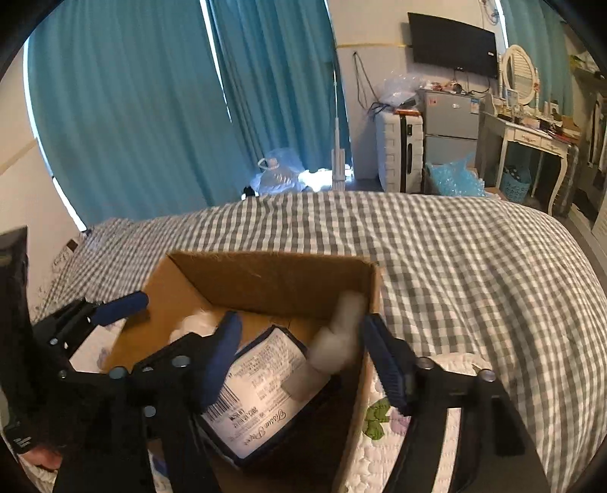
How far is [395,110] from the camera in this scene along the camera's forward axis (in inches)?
46.05

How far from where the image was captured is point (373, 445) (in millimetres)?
156

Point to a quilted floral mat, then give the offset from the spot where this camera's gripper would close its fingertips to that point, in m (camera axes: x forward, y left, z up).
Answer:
[390, 443], offset (0.023, -0.080, -0.139)

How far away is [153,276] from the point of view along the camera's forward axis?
20.9 cm

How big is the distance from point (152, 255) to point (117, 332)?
176 millimetres

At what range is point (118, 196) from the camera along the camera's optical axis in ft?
2.71

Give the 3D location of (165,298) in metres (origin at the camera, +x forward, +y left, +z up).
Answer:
(0.221, 0.150, -0.048)

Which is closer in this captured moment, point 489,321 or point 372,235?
point 489,321

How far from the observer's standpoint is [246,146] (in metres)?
1.87

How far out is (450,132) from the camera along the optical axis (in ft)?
3.63

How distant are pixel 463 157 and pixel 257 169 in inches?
67.28

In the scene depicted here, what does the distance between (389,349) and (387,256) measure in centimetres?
22.5

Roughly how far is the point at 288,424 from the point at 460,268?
28.2 cm

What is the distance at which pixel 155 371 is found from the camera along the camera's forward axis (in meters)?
0.06

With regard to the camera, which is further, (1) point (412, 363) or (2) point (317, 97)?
(2) point (317, 97)

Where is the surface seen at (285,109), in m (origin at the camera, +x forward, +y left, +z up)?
(1.645, 0.139, 1.188)

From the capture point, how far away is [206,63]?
1208mm

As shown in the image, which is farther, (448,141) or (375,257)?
(448,141)
